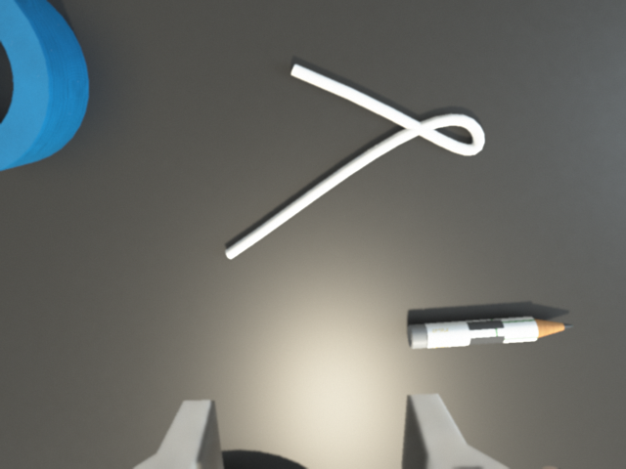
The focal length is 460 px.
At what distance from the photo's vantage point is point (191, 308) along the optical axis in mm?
340

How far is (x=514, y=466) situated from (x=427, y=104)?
30.8 cm

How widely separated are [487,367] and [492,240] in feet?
0.341

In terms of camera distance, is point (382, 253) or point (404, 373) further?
point (404, 373)

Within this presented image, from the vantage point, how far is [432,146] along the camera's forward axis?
30.8 cm

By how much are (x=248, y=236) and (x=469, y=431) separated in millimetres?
240

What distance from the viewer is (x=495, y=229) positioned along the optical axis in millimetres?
326

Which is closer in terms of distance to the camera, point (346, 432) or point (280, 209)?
point (280, 209)

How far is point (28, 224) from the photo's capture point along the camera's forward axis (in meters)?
0.319

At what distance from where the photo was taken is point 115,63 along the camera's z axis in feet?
0.948

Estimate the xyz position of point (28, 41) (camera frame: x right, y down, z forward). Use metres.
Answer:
(-0.147, -0.100, 0.240)

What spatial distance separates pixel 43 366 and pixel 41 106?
20.6cm

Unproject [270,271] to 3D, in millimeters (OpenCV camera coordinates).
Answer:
(-30, 26, 332)

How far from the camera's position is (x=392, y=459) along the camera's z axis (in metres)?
0.384

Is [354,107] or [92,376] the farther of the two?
[92,376]

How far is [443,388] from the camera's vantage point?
1.194 feet

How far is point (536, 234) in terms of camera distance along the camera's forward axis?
32.8 centimetres
